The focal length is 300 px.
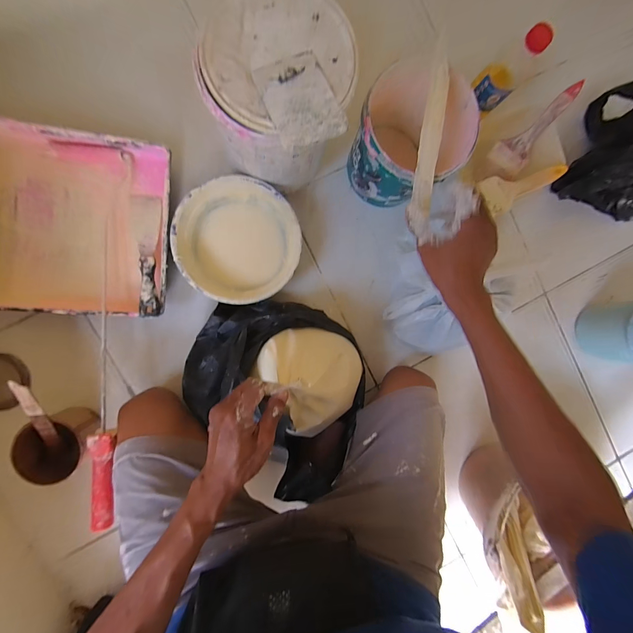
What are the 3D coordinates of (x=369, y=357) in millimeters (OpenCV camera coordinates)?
(104, 81, 591)

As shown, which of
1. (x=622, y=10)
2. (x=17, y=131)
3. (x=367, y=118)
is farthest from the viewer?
(x=622, y=10)

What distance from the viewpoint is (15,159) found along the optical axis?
47.3 centimetres

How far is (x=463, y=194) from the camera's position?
1.067ft

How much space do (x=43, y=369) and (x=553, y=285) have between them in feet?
3.257

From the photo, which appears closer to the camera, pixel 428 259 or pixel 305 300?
pixel 428 259

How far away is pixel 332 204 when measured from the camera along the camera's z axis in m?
0.555

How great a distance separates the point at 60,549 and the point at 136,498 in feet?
1.144

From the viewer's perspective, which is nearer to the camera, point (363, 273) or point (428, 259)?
point (428, 259)

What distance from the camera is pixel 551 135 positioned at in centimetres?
52.2

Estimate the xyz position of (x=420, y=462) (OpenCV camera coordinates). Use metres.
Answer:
(0.149, 0.209, 0.429)

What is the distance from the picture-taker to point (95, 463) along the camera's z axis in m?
0.442

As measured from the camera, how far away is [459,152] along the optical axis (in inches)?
17.31

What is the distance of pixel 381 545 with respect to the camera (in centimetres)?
37.5

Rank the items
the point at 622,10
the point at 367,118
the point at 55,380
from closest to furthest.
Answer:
the point at 367,118
the point at 55,380
the point at 622,10

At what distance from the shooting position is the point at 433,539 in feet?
1.314

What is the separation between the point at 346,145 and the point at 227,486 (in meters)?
0.576

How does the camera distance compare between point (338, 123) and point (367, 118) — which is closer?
point (338, 123)

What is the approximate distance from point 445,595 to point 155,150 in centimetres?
99.8

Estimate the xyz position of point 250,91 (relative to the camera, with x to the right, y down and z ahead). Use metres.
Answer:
(-0.075, -0.256, 0.340)

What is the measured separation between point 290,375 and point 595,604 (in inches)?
12.35

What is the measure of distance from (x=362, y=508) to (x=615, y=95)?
87.9 cm

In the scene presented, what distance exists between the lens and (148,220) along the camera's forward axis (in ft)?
1.647
